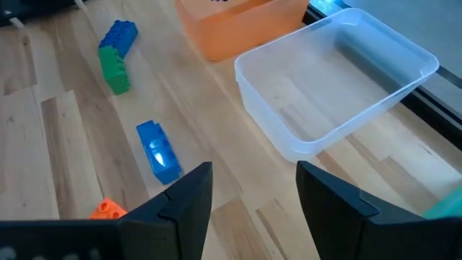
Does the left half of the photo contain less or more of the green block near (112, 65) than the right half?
More
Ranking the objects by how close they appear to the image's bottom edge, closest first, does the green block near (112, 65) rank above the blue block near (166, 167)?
No
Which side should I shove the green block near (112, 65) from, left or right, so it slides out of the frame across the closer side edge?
Right
